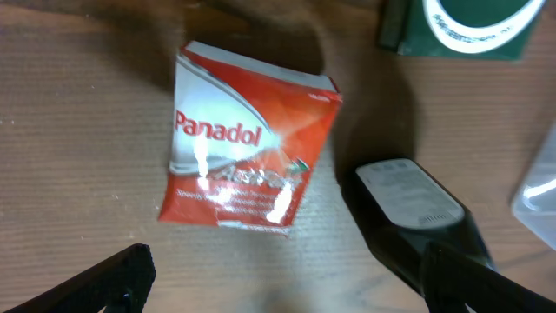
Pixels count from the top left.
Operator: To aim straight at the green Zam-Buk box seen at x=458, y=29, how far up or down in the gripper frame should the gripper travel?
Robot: up: 6.9 centimeters
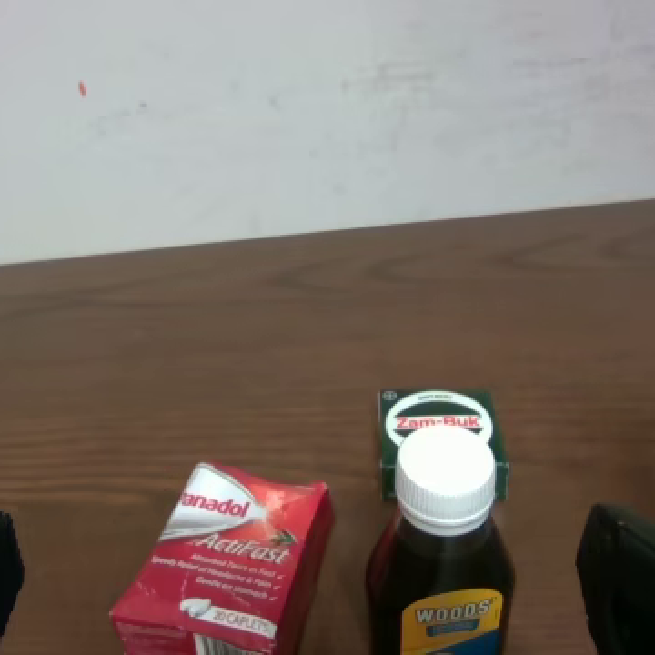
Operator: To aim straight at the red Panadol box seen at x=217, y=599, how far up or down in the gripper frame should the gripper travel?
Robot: down: 12.8 centimeters
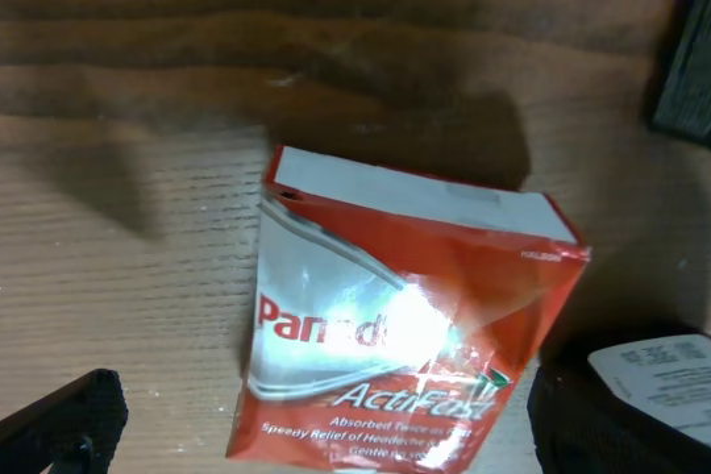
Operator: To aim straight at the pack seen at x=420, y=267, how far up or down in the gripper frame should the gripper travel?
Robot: up: 2.8 centimeters
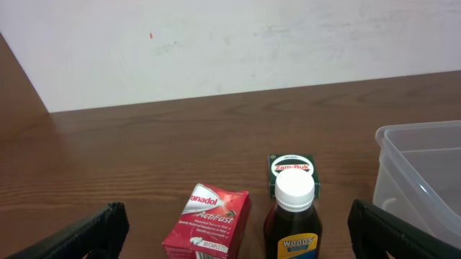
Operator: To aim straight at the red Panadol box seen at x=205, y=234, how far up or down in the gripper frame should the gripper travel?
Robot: down: 12.7 centimeters
